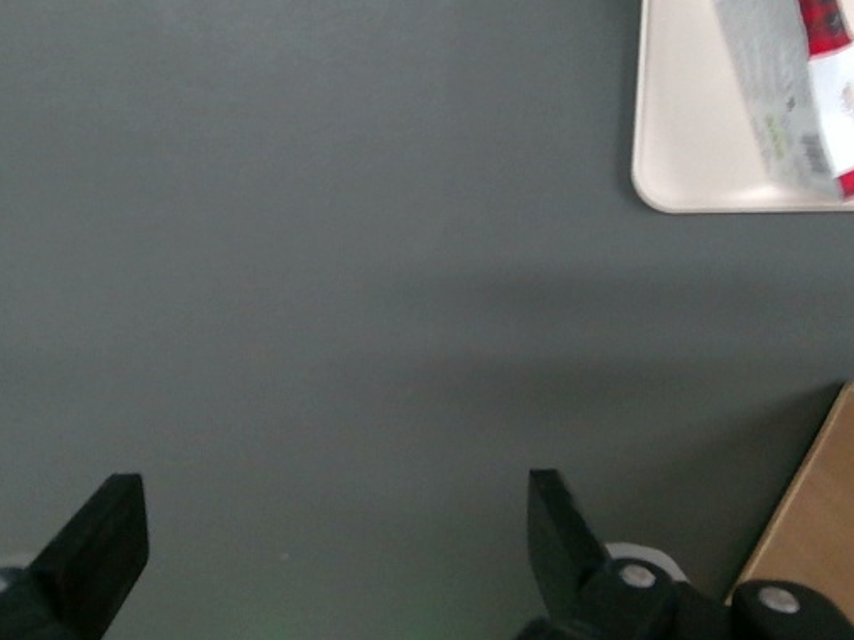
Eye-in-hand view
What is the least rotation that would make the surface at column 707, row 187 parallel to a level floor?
2°

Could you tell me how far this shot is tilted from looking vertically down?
18°

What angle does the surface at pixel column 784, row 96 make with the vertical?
3°

